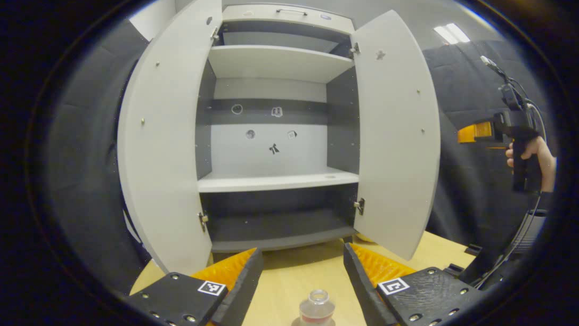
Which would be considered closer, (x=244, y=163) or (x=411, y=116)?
(x=411, y=116)

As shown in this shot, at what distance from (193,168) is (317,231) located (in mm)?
425

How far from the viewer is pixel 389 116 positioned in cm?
36.5

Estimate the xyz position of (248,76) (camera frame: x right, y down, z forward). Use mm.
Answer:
(-182, -420, 635)

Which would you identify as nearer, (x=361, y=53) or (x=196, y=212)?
(x=196, y=212)

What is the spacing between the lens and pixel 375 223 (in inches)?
16.24

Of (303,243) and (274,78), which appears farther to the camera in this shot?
(274,78)

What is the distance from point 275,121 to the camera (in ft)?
2.27

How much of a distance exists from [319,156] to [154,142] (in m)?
0.67

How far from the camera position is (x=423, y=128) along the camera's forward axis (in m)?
0.27

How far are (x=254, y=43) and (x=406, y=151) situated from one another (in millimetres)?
758

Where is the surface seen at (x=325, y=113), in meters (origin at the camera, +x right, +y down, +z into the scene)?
(0.166, -0.264, 0.748)

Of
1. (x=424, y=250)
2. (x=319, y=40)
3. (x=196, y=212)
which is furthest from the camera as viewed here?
(x=319, y=40)

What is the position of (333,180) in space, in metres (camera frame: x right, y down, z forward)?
(0.124, 0.057, 0.464)

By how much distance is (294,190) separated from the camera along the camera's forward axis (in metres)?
0.71

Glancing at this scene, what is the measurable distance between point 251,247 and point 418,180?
471 mm

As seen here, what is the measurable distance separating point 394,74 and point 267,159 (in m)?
0.58

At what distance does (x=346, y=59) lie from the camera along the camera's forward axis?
47.2cm

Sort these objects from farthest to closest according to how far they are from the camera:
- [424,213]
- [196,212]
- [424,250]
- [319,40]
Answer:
[319,40] > [424,250] > [196,212] > [424,213]

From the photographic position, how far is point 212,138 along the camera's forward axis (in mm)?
634

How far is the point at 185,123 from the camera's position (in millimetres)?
311

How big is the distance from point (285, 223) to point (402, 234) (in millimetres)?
392

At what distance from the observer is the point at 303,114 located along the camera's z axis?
2.368ft
